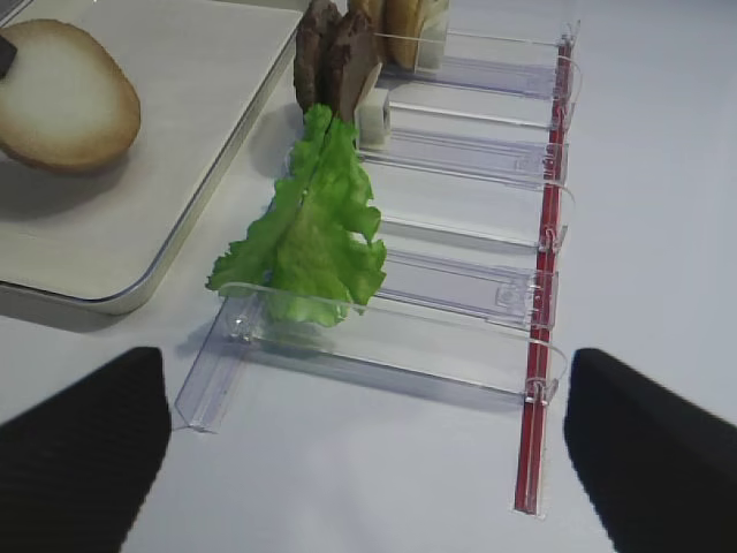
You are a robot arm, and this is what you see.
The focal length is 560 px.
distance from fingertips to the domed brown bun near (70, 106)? Measured from the fingertips, the domed brown bun near (70, 106) is 31.1 centimeters away.
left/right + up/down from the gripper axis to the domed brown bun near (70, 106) In the gripper's frame, pointing the fingers straight at the domed brown bun near (70, 106) calls for a shift of 18.1 centimeters to the left and 2.7 centimeters up.
